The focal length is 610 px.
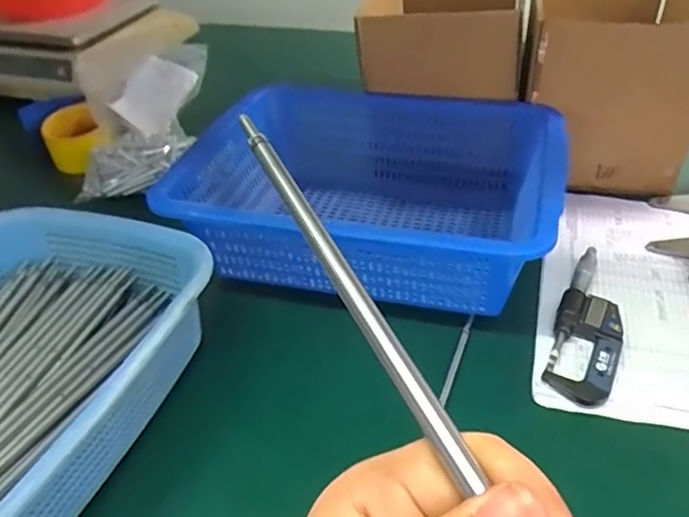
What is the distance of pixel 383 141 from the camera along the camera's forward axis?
702 millimetres

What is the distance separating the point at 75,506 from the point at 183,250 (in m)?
0.207

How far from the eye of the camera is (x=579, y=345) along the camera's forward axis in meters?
0.499

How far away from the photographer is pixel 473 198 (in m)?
0.670

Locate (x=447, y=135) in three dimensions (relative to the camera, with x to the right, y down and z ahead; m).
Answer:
(0.118, -0.141, 0.686)

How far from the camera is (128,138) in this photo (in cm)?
75.3

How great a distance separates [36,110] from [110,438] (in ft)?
1.678

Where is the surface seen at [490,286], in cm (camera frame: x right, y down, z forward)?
(12.5, 2.4, 51.0)

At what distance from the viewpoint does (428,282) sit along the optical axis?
52.7 cm

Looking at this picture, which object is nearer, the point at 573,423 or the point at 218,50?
the point at 573,423

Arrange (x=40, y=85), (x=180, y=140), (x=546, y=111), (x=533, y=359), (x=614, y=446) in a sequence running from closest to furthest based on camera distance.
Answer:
(x=614, y=446) → (x=533, y=359) → (x=546, y=111) → (x=180, y=140) → (x=40, y=85)

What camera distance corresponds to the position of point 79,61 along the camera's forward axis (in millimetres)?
802

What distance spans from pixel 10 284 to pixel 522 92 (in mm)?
527

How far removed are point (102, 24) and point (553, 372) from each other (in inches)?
30.87

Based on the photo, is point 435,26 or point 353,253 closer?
point 353,253

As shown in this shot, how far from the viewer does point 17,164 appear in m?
0.826

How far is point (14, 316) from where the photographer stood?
19.81 inches

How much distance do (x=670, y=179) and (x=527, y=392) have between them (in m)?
0.328

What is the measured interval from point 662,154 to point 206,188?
1.553 ft

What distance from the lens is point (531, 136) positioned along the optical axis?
24.48 inches

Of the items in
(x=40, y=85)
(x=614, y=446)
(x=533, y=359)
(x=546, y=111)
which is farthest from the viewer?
(x=40, y=85)

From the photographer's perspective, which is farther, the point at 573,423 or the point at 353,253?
the point at 353,253

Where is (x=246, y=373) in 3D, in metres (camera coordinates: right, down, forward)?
(-0.081, 0.096, 0.511)
